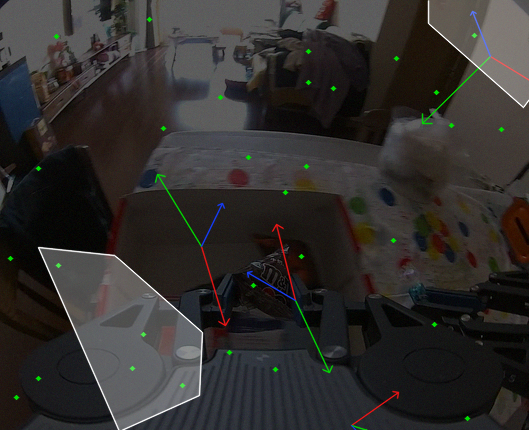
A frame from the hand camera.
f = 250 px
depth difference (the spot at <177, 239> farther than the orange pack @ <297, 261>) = 5.5 centimeters
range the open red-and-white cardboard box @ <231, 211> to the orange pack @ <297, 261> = 10.4 centimeters
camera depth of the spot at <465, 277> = 38.3 centimeters
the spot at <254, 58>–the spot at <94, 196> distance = 218.5 centimeters
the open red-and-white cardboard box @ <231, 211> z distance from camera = 31.5 centimeters
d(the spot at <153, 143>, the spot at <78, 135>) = 85.0 centimeters
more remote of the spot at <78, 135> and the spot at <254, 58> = The spot at <254, 58>
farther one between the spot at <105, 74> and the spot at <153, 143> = The spot at <105, 74>
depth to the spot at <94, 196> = 52.2 centimeters
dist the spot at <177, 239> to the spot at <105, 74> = 368.3 centimeters
